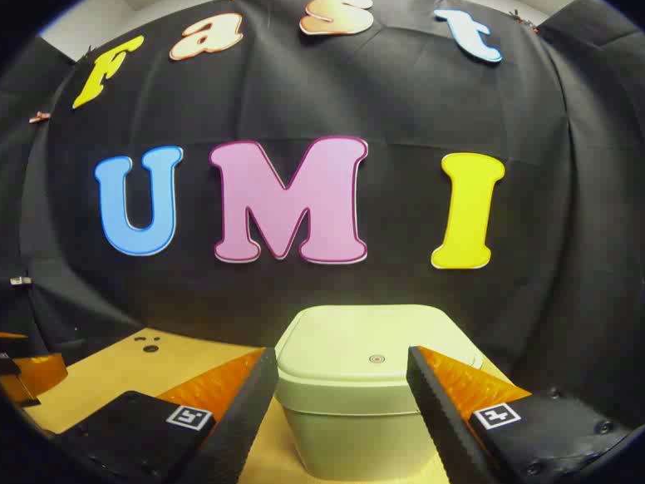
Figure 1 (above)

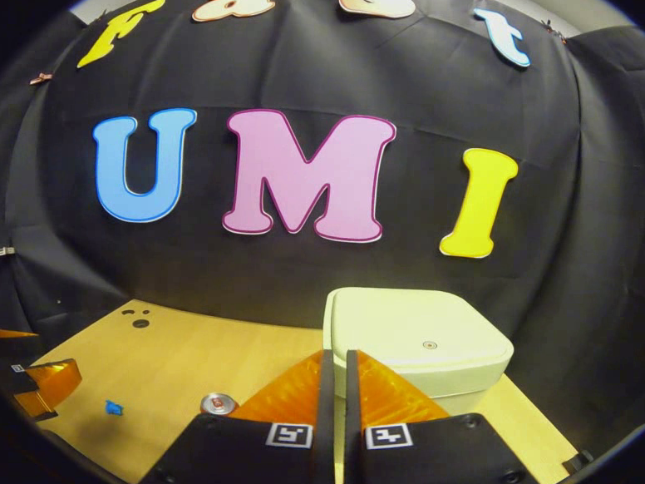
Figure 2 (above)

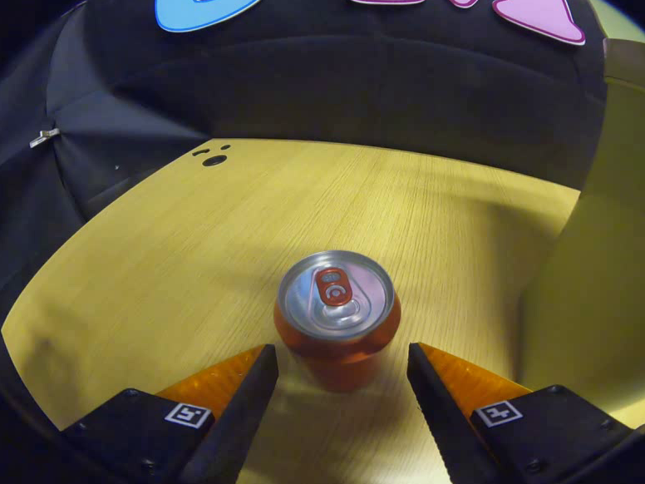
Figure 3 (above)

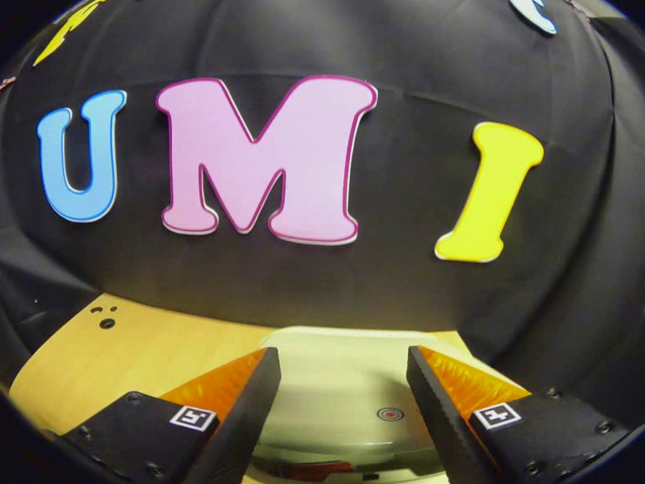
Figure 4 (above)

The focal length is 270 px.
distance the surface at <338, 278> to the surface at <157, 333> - 20.4 in
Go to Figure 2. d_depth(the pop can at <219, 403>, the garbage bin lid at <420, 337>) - 2.4 in
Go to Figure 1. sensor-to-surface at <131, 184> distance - 21.5 in
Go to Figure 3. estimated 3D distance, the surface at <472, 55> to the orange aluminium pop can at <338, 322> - 16.8 in
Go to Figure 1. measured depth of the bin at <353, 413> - 7.3 in
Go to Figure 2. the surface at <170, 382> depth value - 17.1 in
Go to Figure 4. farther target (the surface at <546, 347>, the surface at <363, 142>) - the surface at <546, 347>
